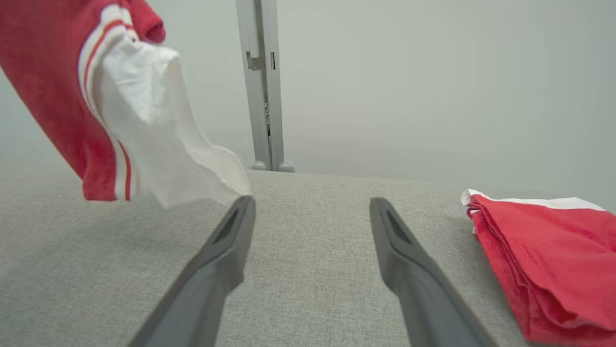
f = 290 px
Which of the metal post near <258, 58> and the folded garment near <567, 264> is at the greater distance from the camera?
the metal post
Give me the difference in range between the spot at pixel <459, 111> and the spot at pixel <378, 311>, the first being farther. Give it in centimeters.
41.4 cm
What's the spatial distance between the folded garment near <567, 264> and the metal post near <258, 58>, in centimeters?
61.4 cm
